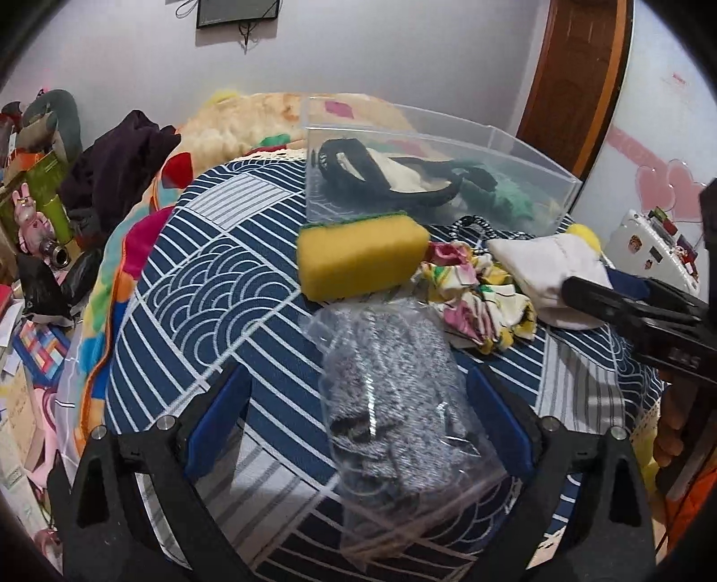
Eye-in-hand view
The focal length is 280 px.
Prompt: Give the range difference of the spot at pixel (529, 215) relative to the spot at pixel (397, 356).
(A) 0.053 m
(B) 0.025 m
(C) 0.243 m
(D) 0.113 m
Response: (D)

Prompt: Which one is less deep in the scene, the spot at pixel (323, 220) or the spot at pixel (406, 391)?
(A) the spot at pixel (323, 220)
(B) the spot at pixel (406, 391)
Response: (B)

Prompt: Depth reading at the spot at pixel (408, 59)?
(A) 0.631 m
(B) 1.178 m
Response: (B)

